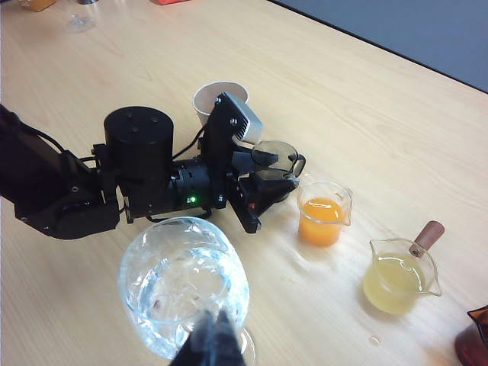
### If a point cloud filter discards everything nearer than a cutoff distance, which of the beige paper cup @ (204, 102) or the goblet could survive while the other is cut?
The beige paper cup.

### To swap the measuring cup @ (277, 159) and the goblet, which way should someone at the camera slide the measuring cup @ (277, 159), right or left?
Left.

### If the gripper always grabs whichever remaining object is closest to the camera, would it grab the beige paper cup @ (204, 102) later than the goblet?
Yes.

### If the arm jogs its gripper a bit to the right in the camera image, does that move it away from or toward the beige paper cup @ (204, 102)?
Away from.

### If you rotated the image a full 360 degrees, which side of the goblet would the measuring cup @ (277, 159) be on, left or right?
Right.

